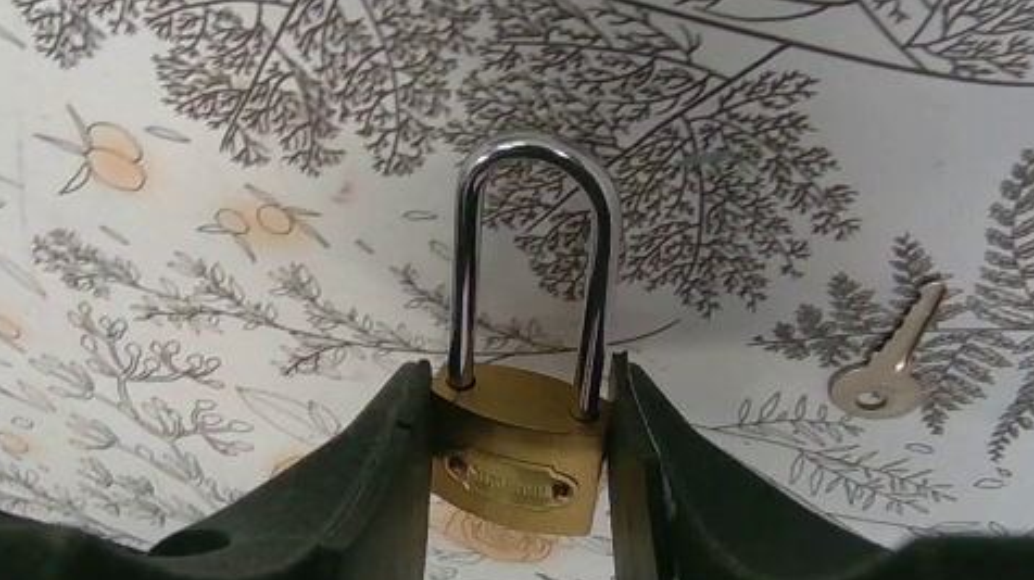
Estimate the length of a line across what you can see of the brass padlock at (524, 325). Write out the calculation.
Actual size ≈ 6.1 cm
Edge pixels: (512, 526), (536, 136)
Apparent size = √((536 - 512)² + (526 - 136)²) = 391 px
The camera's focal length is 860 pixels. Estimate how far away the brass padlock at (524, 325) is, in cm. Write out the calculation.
Depth = focal length · actual size / apparent size = 860 · 6.1 / 391 = 13.4 cm
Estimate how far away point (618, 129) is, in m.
0.126
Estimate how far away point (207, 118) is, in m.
0.141
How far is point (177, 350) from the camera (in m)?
0.188
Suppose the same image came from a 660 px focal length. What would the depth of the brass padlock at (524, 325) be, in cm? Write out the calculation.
Depth = focal length · actual size / apparent size = 660 · 6.1 / 391 = 10.3 cm
